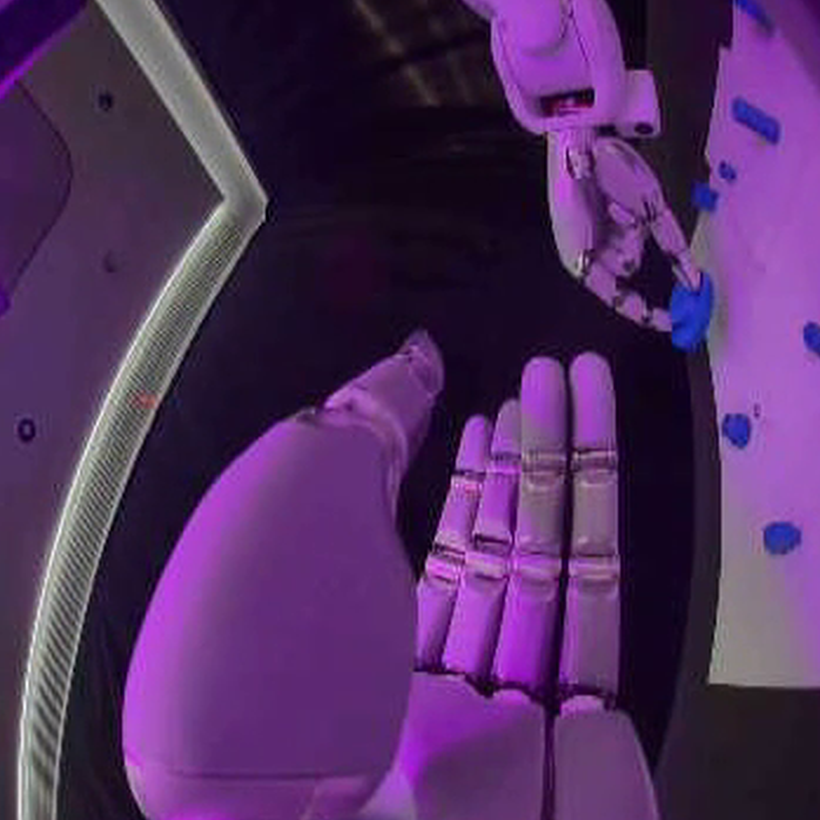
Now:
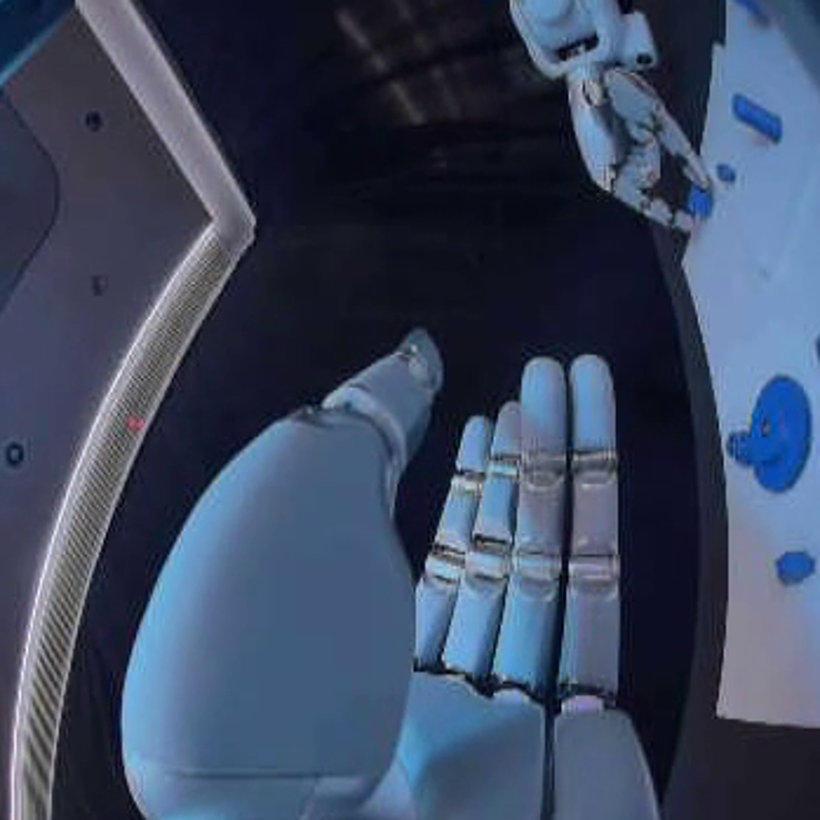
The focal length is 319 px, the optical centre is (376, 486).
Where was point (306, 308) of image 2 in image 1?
[319, 289]
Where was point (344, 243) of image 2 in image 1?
[357, 225]
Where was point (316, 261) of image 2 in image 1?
[328, 243]
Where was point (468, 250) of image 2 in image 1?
[480, 236]
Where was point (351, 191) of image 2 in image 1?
[364, 174]
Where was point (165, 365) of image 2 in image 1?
[177, 342]
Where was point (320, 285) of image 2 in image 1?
[333, 266]
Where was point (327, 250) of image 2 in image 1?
[340, 231]
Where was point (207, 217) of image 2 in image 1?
[219, 196]
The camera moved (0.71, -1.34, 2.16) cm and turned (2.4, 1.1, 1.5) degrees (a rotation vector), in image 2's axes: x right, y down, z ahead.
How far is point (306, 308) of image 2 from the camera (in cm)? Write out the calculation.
Match in image 1: (319, 289)
Lens distortion: too large to triangulate
Depth by eye ~ 102.9 cm
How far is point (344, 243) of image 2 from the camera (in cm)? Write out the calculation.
Match in image 1: (357, 225)
Lens distortion: too large to triangulate
Depth by eye ~ 108.9 cm
